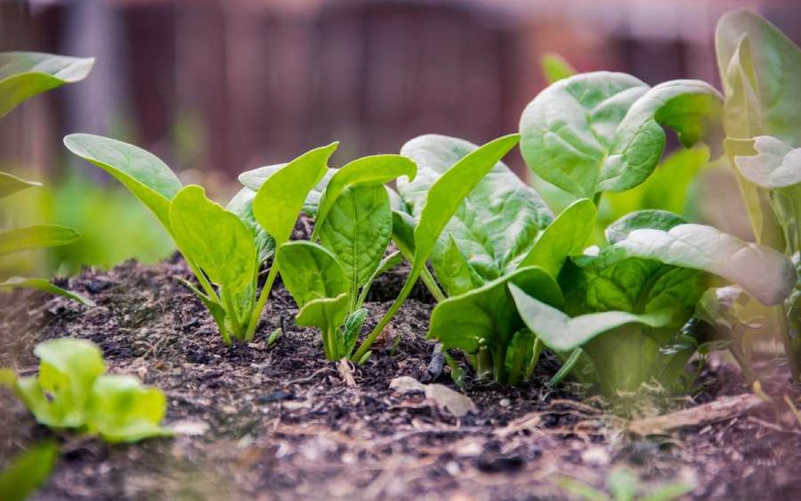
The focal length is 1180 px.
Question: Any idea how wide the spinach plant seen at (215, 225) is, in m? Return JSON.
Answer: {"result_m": 0.094}

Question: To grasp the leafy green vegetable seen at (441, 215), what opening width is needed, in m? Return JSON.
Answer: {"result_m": 0.027}

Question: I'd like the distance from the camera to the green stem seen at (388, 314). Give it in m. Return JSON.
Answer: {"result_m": 0.476}

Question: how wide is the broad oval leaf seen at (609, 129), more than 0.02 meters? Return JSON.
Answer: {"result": true}

